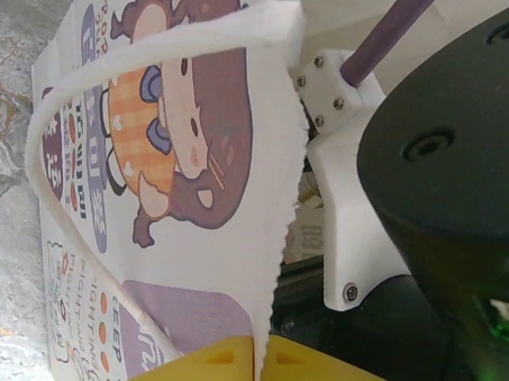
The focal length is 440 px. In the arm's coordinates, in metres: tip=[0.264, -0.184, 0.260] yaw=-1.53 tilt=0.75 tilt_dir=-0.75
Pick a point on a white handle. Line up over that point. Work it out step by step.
White handle: pixel (271, 23)
Where the gripper would land: (174, 323)
Gap right in the image ≈ -0.009 m (measured in the arm's xy plane; from this camera angle, the point appears right of the landing spot)
Gap up in the image ≈ 0.062 m
Image right, in the arm's axes = (cos(yaw), sin(yaw)) = (cos(-1.53), sin(-1.53)) = (0.041, -0.999)
Image up, in the arm's axes = (-sin(yaw), cos(yaw)) = (0.999, 0.041)
Move = gap right * image right + gap up * image up = -0.009 * (0.041, -0.999) + 0.062 * (0.999, 0.041) = (0.062, 0.012) m
New position = tip + move = (0.264, -0.184) + (0.062, 0.012) = (0.326, -0.172) m
Length of the move = sqrt(0.062^2 + 0.012^2) = 0.063 m
Already lined up (within 0.02 m)? 0.063 >= 0.02, so no
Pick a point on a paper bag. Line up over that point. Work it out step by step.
Paper bag: pixel (171, 161)
Where the gripper would land: (174, 323)
Gap right in the image ≈ -0.004 m
Gap up in the image ≈ 0.045 m
Image right, in the arm's axes = (cos(yaw), sin(yaw)) = (cos(-1.53), sin(-1.53)) = (0.041, -0.999)
Image up, in the arm's axes = (-sin(yaw), cos(yaw)) = (0.999, 0.041)
Move = gap right * image right + gap up * image up = -0.004 * (0.041, -0.999) + 0.045 * (0.999, 0.041) = (0.045, 0.006) m
New position = tip + move = (0.264, -0.184) + (0.045, 0.006) = (0.309, -0.178) m
Length of the move = sqrt(0.045^2 + 0.006^2) = 0.045 m
Already lined up (within 0.02 m)? 0.045 >= 0.02, so no
